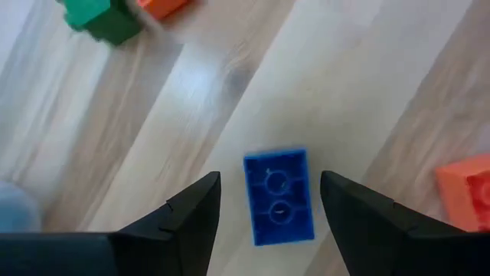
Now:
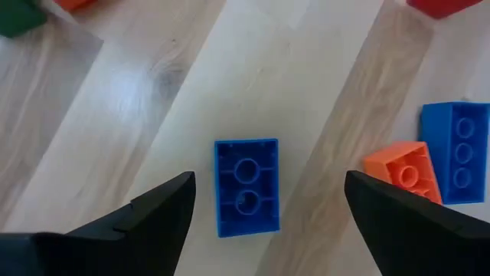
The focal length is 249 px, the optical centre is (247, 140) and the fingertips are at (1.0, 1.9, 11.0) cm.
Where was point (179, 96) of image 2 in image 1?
[244, 97]
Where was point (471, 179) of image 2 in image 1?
out of view
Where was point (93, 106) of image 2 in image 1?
[172, 103]
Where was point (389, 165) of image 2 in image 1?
[470, 178]
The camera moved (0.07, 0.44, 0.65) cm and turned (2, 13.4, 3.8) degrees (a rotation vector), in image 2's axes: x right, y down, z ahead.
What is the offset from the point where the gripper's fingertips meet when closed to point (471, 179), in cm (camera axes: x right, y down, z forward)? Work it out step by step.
Match in image 1: out of view, so can't triangulate
Depth by eye ≈ 15.6 cm
Right of the camera ≈ 14.2 cm
Down from the camera ≈ 2.4 cm
Offset = (right, down, depth) - fingertips = (14.2, 2.4, 15.6) - (1.0, 1.9, 11.0) = (13.2, 0.5, 4.6) cm
Between the fingers? no
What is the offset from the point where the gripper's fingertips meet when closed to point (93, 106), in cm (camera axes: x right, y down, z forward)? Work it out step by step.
Match in image 1: (172, 103)
Lens distortion: small
Without the rotation = (172, 103) rotated by (-2, -13.4, -3.8) degrees = (101, 116)
Disparity in y = 116 - 106 = 10 px
Pixels from centre = 116 - 140 = -24 px
Depth = (focal length × move down - pixels from centre × move ahead) / disparity = (249 × 0.44 - (-24) × 0.65) / 10 = (109.56 - (-15.6)) / 10 = 125.16 / 10 = 12.5 cm
Right of the camera = (x - centre x) × depth / focal length = (93 - 247) × 12.5 / 249 = -7.7 cm
Down from the camera = (y - centre y) × depth / focal length = (106 - 140) × 12.5 / 249 = -1.7 cm
Offset = (right, down, depth) - fingertips = (-7.7, -1.7, 12.5) - (1.0, 1.9, 11.0) = (-8.7, -3.6, 1.5) cm
Between the fingers? no
